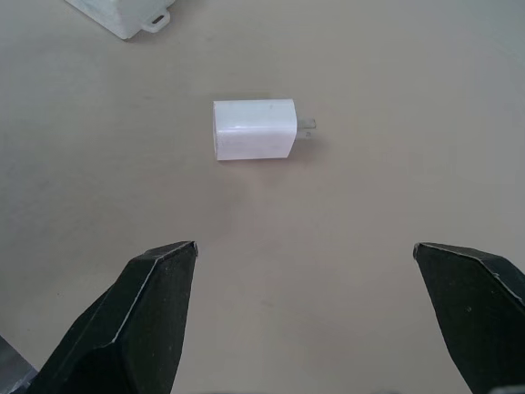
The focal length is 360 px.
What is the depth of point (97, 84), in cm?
22.1
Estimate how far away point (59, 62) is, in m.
0.219
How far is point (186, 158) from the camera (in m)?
0.218
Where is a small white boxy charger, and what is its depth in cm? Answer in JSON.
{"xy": [252, 129], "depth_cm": 20.0}
